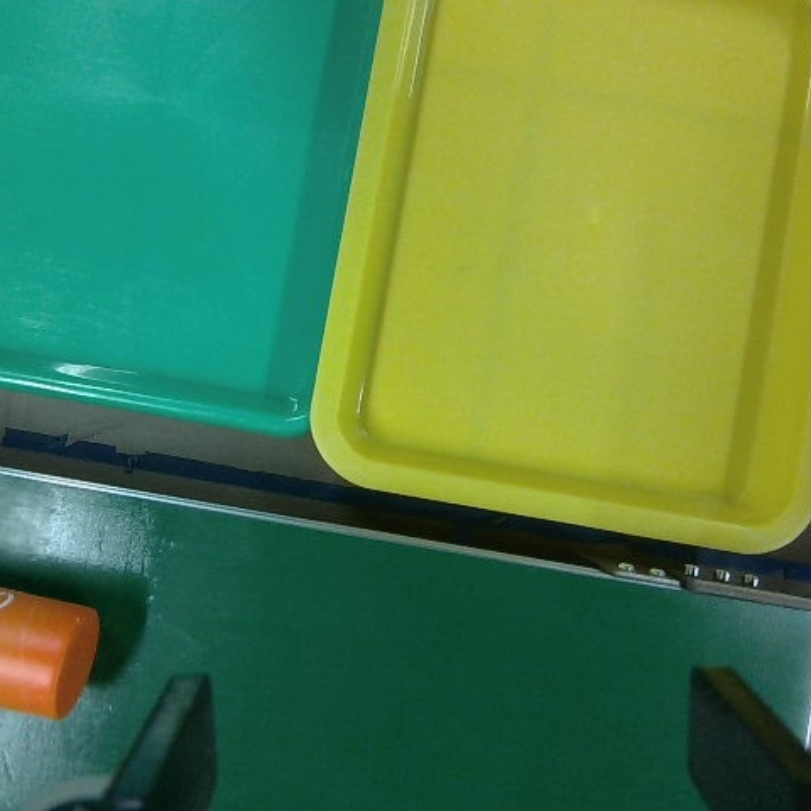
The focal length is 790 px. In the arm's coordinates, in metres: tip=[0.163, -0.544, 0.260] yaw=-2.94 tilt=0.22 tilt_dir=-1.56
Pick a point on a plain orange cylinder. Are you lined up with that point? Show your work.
Plain orange cylinder: pixel (9, 649)
Spot straight below the gripper: (400, 579)
Error right in the image ≈ -0.162 m
Error up in the image ≈ -0.021 m
Image right, in the arm's axes = (cos(yaw), sin(yaw)) = (cos(-2.94), sin(-2.94)) = (-0.980, -0.200)
Image up, in the arm's axes = (-sin(yaw), cos(yaw)) = (0.200, -0.980)
Move = error right × image right + error up × image up = -0.162 × (-0.980, -0.200) + (-0.021) × (0.200, -0.980) = (0.155, 0.053) m
Goal = tip + move = (0.163, -0.544) + (0.155, 0.053) = (0.318, -0.491) m
Distance to move = √(0.155² + 0.053²) = 0.164 m
Lined up (within 0.02 m)? 0.164 ≥ 0.02, so no
